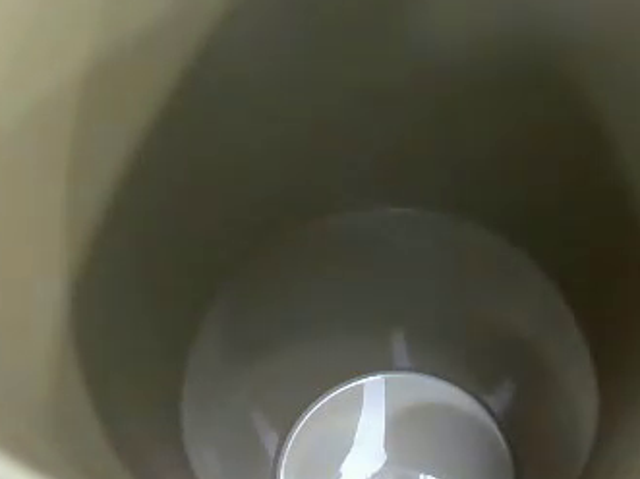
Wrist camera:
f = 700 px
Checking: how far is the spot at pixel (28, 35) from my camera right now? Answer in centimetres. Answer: About 9.4 cm.
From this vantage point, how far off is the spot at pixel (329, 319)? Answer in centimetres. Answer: About 14.6 cm.
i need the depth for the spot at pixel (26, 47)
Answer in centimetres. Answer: About 9.4 cm.
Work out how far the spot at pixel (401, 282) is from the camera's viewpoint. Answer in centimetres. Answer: About 14.6 cm.
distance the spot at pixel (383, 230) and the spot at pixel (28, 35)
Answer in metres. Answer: About 0.081 m.
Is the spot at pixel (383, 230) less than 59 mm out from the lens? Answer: Nope.
